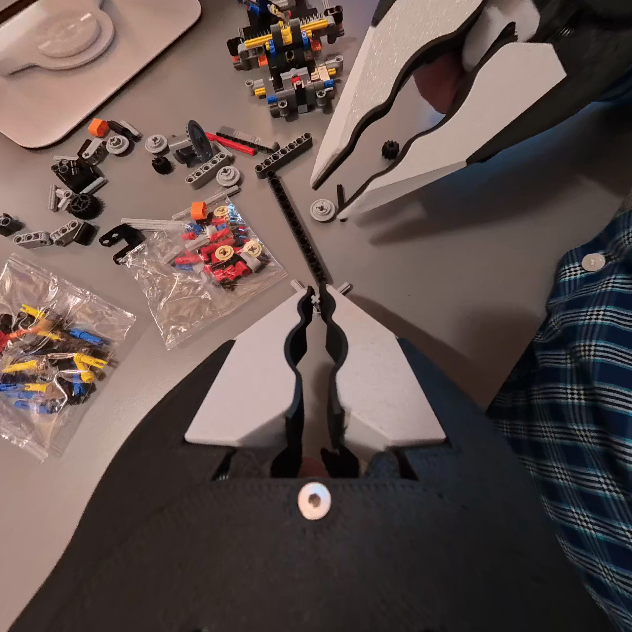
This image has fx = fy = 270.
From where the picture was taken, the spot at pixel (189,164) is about 0.22 m away.
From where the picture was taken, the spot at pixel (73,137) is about 0.24 m away.
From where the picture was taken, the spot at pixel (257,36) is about 0.23 m away.
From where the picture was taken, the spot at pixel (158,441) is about 0.06 m away.
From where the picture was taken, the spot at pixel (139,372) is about 0.18 m away.
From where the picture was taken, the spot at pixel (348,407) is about 0.07 m away.
